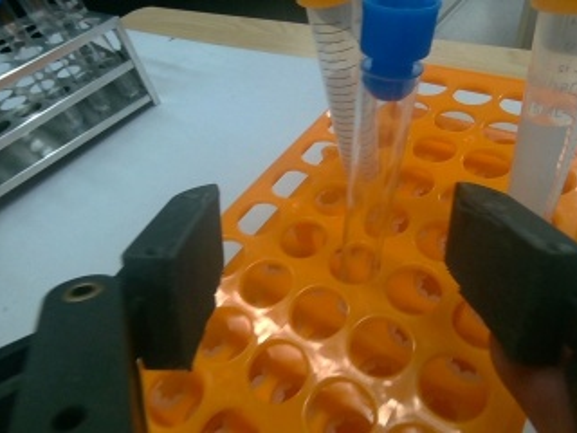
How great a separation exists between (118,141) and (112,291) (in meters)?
0.274

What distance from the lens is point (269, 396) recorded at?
114 mm

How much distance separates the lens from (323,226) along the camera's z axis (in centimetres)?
15.0

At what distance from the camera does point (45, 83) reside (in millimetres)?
288

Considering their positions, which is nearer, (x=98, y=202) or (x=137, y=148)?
(x=98, y=202)

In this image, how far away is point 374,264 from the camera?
0.443 ft

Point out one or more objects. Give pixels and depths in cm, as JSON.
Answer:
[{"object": "blue-capped tube", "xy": [386, 100], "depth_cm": 9.1}, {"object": "orange rack", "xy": [287, 314], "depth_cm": 12.9}]

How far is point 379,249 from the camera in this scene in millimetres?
136

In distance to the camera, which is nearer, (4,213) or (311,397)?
(311,397)

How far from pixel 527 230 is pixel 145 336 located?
0.074 meters

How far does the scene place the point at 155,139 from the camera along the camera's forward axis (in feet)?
0.998

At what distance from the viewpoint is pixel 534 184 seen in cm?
11.7

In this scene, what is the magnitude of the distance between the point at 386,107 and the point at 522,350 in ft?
0.194

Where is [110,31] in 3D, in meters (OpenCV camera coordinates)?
(-0.136, -0.142, 0.306)

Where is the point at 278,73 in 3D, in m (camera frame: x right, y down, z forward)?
(-0.008, -0.123, 0.338)

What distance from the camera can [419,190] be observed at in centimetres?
15.9

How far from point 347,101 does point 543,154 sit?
6.4 cm

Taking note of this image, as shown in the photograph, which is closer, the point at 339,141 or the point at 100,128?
the point at 339,141
